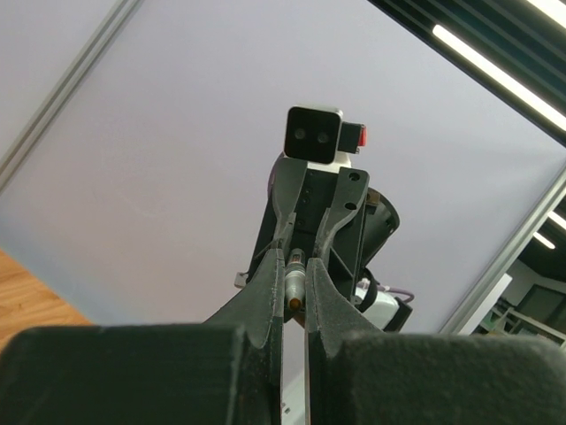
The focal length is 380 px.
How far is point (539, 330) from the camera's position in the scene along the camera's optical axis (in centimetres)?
486.0

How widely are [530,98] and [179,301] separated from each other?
9.332ft

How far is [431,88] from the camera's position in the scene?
84.1 cm

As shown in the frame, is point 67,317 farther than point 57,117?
No

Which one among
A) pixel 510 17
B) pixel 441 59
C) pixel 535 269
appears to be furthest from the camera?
pixel 535 269

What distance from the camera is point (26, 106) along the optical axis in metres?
0.861

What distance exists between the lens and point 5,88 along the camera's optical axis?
0.789m

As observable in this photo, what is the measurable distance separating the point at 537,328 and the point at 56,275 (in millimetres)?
5763

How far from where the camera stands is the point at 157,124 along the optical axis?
88.9cm

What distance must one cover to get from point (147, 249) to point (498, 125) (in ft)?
2.758

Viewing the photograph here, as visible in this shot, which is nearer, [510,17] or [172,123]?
[172,123]

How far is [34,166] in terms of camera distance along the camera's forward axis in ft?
2.986

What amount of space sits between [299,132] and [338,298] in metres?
0.213

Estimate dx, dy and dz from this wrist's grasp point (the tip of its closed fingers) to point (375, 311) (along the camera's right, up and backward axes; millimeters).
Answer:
(122, -115, -368)

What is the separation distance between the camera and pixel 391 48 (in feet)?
2.787

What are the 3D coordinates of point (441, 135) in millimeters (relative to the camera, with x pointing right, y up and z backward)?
(355, 173, -838)

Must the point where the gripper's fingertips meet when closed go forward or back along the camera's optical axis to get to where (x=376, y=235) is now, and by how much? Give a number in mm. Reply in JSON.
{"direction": "forward", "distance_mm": 197}

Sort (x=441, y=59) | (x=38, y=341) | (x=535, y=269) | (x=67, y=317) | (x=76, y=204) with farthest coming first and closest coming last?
(x=535, y=269) > (x=76, y=204) > (x=441, y=59) > (x=67, y=317) > (x=38, y=341)

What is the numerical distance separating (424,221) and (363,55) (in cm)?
39.8

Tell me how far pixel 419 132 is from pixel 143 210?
2.134 feet

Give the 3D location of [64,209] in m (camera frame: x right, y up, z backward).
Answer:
(-0.509, 0.007, -0.903)

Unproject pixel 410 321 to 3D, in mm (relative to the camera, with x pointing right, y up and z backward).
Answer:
(286, -243, -836)

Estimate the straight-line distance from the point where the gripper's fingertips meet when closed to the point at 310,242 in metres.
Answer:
0.107

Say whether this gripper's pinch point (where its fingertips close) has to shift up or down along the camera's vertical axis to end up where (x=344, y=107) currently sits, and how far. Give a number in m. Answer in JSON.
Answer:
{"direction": "up", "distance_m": 0.255}

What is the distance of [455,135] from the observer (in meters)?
0.835

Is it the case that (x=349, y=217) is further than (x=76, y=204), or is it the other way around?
(x=76, y=204)

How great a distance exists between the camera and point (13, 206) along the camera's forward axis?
912 mm
